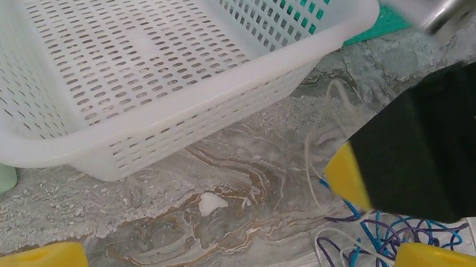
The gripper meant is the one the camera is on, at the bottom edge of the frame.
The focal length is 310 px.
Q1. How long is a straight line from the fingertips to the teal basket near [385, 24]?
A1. 0.345 m

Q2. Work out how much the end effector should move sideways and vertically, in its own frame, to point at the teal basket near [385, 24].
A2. 0.163 m to the right, 0.044 m up

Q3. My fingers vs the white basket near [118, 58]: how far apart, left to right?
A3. 0.122 m to the left

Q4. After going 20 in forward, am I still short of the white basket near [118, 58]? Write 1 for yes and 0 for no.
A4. 0

